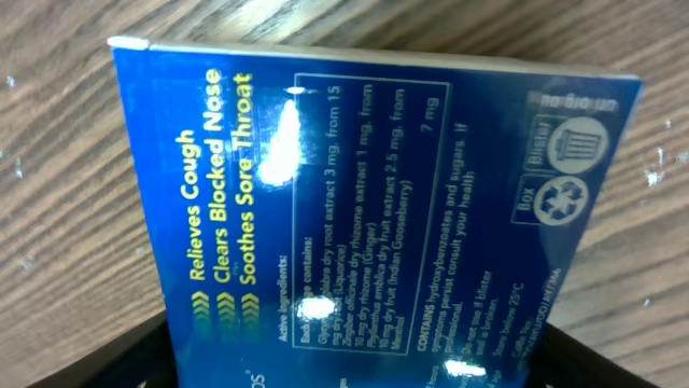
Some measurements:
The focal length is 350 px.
depth of pixel (x=622, y=31) = 74 mm
camera depth of pixel (x=361, y=263) = 63 mm
distance from camera to pixel (x=482, y=235) = 60 mm
